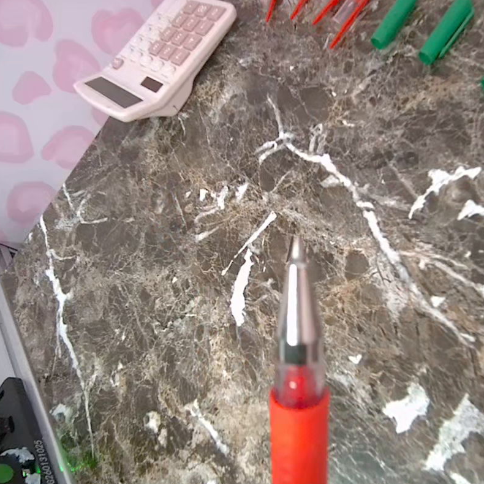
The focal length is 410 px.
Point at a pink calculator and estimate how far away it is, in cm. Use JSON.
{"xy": [158, 57], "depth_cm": 38.6}
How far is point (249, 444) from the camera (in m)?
0.244
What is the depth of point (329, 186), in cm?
27.2
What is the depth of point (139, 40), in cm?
42.1
